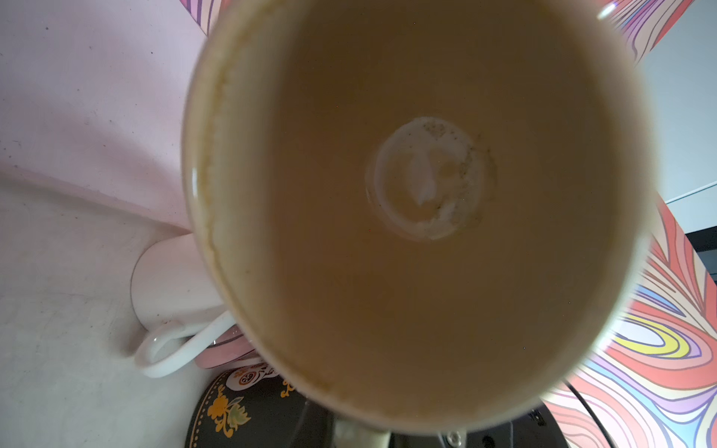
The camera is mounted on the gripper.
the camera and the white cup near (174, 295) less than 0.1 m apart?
no
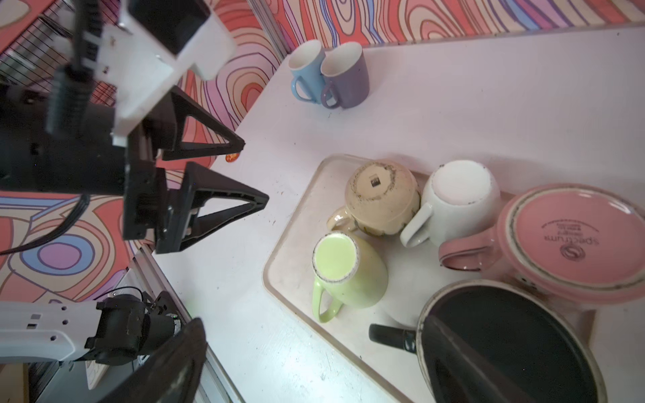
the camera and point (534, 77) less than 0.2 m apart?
no
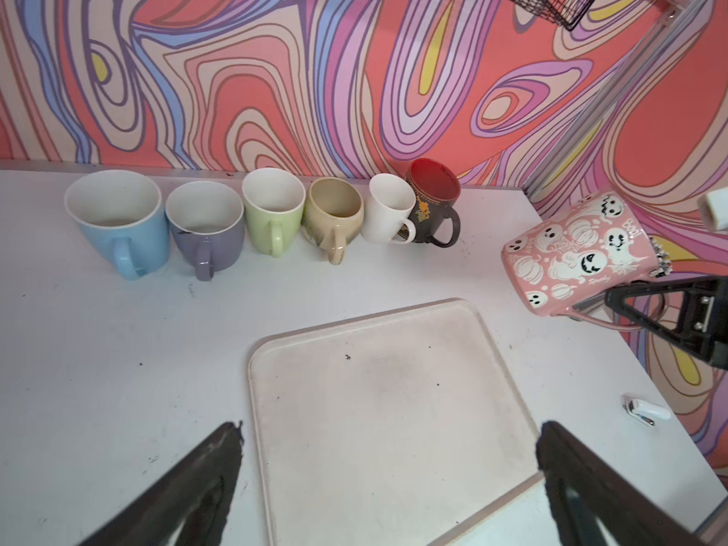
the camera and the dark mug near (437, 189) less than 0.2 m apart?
no
